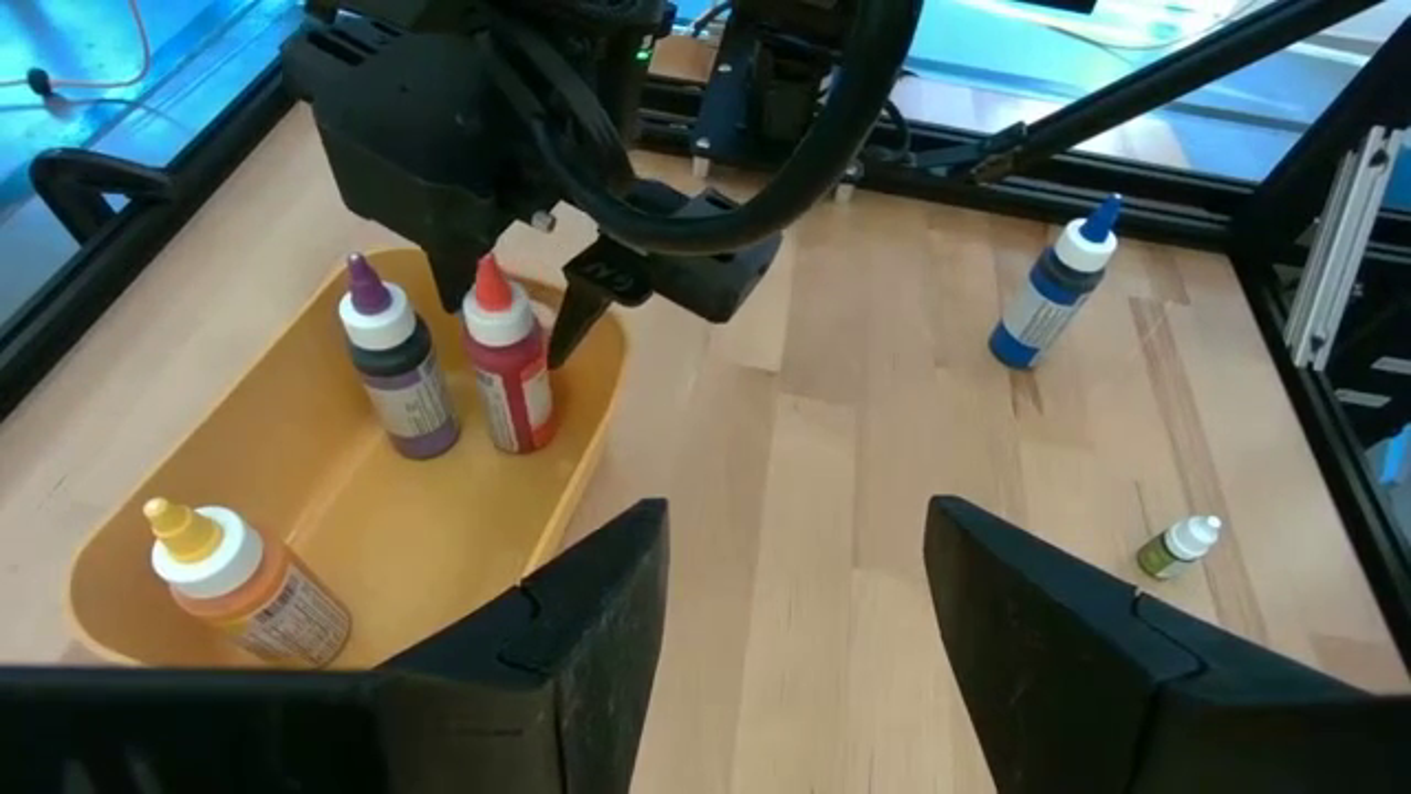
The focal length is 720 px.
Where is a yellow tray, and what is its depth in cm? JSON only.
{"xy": [419, 532], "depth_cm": 33.9}
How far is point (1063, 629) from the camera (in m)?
0.068
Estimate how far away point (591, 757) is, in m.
0.068
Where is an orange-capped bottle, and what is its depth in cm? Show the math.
Location: (243, 583)
Opposite edges: (212, 625), (265, 541)
Span in pixels = √((265 − 212)² + (625 − 541)²) = 99 px
True span ≈ 3.2 cm
Depth = focal length × true span ÷ span in pixels = 720 × 3.2 ÷ 99 = 23.3 cm
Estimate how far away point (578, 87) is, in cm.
19.3
